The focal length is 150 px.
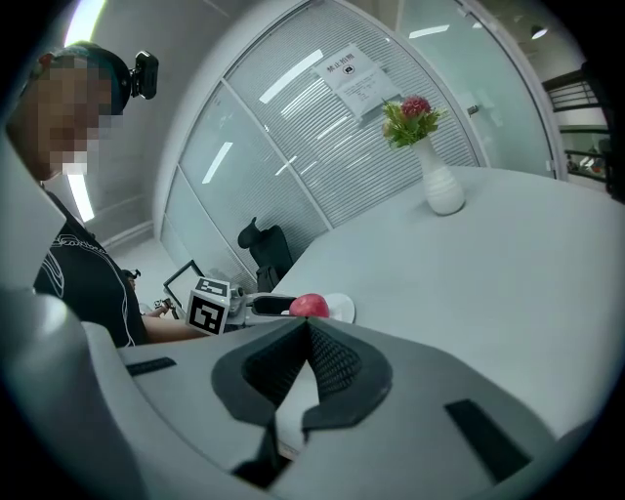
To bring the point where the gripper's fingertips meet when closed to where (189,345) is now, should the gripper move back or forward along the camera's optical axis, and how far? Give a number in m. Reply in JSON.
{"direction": "back", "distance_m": 0.050}

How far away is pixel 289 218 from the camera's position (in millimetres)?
1175

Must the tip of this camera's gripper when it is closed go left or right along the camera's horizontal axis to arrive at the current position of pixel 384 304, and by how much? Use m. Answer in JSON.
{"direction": "right", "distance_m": 0.138}

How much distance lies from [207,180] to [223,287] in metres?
1.637

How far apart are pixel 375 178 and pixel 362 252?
2.060 ft

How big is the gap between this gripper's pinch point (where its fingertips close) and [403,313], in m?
0.184

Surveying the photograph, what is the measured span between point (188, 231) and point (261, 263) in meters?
1.486

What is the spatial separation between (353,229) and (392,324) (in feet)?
1.986

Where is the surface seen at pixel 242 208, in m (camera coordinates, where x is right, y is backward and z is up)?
(-0.653, -1.300, 0.372)

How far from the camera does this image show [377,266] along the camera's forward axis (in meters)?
0.352

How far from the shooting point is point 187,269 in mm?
1151

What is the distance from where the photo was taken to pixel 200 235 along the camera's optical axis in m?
1.743

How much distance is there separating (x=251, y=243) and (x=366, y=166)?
1069mm

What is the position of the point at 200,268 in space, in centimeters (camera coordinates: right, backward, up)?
(-186.5, -212.9, -34.3)

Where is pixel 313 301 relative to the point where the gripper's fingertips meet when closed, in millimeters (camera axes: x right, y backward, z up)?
(11, -150, -44)

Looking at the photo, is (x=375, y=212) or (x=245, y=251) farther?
(x=245, y=251)

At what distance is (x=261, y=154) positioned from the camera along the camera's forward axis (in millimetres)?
1009

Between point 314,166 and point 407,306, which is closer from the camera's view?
point 407,306

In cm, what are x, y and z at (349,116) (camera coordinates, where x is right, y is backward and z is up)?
(23.1, -71.6, 80.7)

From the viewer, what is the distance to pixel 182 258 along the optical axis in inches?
90.81

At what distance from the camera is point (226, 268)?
5.978 feet

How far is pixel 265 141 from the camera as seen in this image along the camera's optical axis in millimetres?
951

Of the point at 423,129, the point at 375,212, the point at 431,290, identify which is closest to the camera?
the point at 431,290

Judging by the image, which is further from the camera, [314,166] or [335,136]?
[314,166]

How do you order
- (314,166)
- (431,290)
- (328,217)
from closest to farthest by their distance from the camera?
1. (431,290)
2. (314,166)
3. (328,217)

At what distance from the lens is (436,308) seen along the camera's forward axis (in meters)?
0.166

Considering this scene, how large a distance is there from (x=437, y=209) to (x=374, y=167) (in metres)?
0.628
